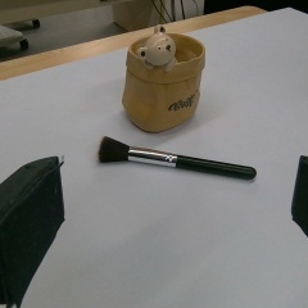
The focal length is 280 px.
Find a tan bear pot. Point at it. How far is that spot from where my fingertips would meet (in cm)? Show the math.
Where the fingertips would meet: pixel (173, 172), depth ≈ 11.4 cm
Tan bear pot: pixel (163, 82), depth ≈ 25.8 cm
Ahead = object depth - fingertip depth = 25.8 - 11.4 = 14.4 cm
Right of the fingertips ≈ 0.4 cm
Down from the fingertips ≈ -7.3 cm
Distance = √(ahead² + right² + down²) = √(14.4² + 0.4² + (-7.3)²) = 16.1 cm
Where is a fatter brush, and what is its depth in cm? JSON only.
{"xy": [175, 158], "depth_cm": 26.1}
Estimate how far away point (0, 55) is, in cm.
168.9
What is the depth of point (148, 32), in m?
0.54
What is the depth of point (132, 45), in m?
0.27
